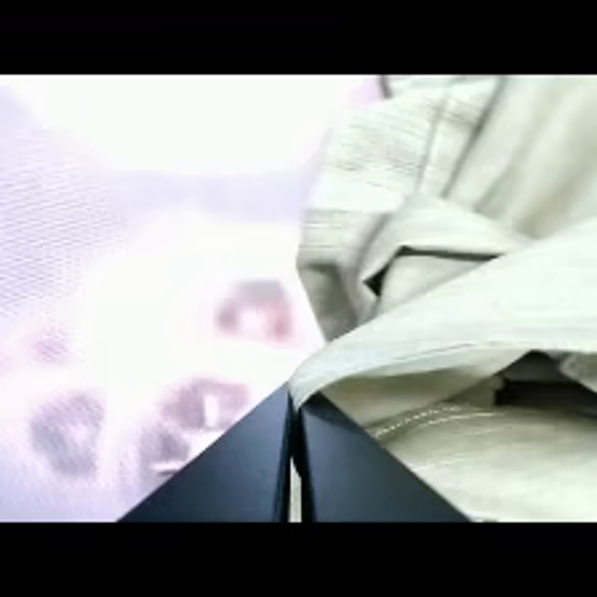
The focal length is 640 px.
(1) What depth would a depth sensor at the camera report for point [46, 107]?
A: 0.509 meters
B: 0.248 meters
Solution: B
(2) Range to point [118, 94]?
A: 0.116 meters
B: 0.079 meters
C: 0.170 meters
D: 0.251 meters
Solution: D
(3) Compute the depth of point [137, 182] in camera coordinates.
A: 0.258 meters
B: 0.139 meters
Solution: A
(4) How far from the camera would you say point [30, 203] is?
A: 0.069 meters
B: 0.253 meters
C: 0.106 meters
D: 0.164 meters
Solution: B
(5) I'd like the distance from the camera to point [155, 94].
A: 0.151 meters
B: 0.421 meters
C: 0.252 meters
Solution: C
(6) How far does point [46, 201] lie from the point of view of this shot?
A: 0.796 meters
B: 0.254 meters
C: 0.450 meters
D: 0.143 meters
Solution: B
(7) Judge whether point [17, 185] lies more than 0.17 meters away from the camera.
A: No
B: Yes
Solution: B
